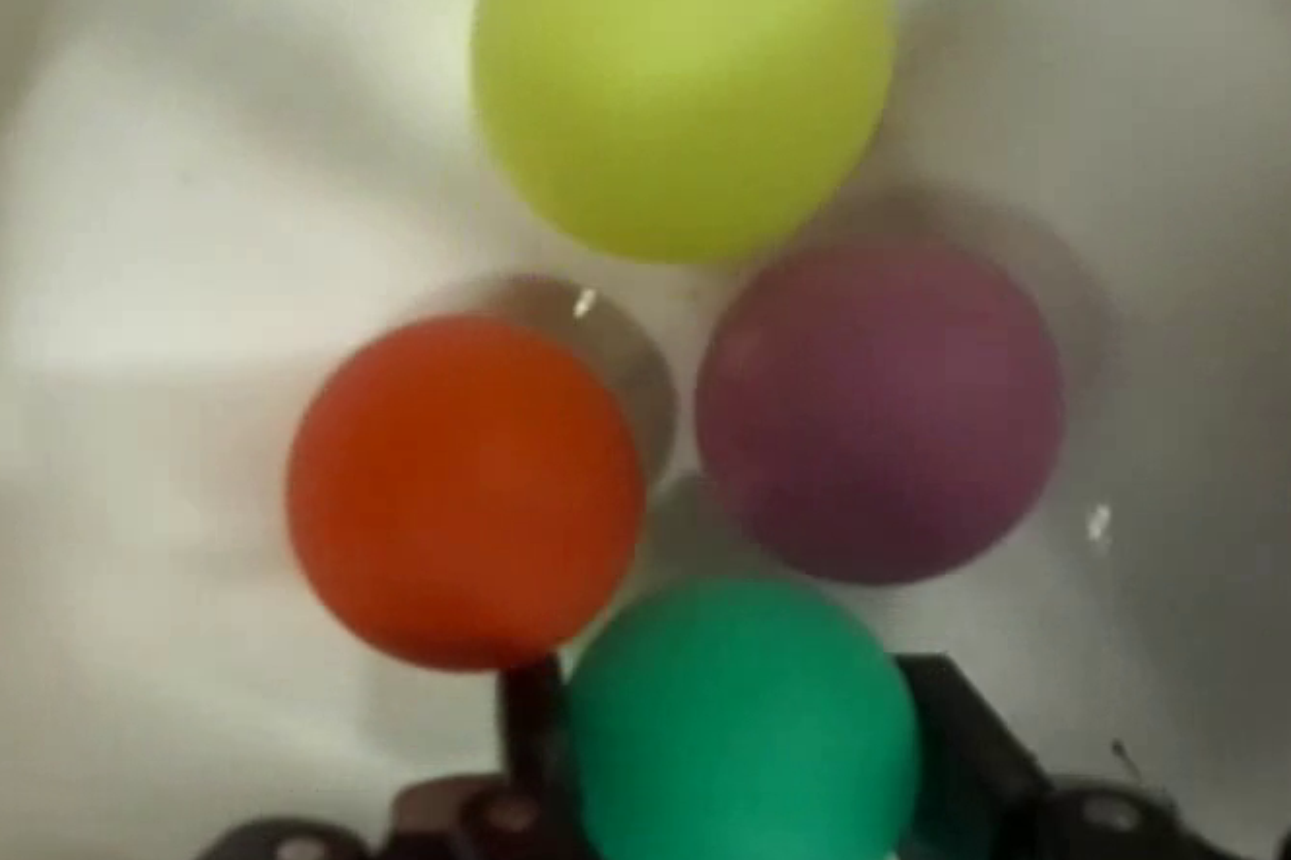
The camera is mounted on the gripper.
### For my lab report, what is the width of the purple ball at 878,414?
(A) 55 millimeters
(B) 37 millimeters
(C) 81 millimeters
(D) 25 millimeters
B

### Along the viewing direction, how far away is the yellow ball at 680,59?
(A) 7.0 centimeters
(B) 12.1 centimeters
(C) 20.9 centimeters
B

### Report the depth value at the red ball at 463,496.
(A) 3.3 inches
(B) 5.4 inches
B

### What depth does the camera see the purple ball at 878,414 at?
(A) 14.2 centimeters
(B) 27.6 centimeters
A

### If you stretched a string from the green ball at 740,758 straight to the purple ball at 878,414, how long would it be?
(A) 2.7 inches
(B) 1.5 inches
B

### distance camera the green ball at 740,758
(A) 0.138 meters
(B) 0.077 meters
A

